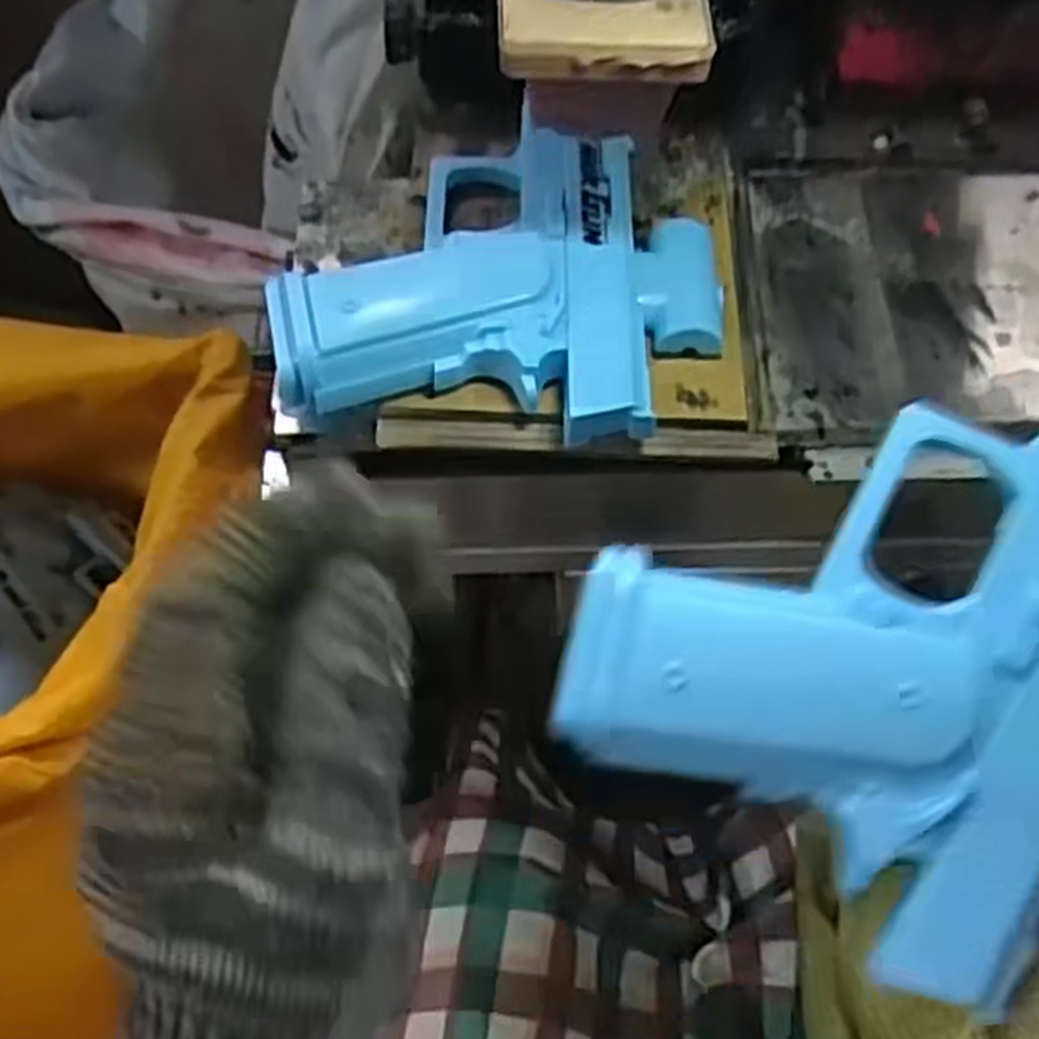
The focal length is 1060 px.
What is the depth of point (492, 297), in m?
0.304
